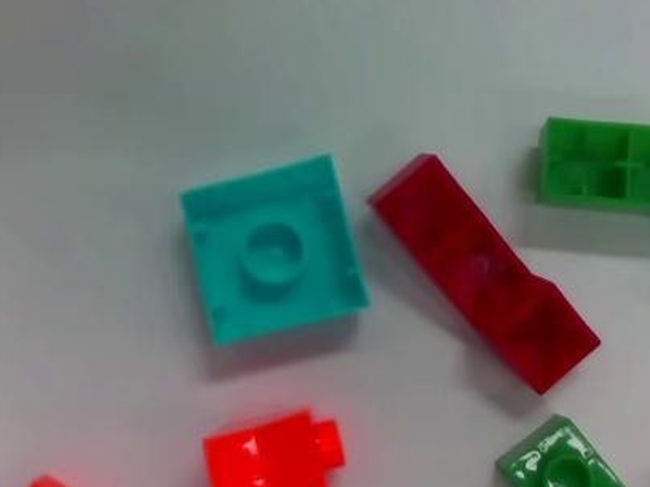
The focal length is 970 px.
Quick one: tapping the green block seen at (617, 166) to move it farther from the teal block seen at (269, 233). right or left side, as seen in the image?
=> left
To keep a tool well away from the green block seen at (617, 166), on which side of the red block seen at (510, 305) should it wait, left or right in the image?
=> left
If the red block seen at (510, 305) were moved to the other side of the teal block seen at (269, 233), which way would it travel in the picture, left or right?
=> left
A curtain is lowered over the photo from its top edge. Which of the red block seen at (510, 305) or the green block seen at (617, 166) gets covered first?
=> the green block
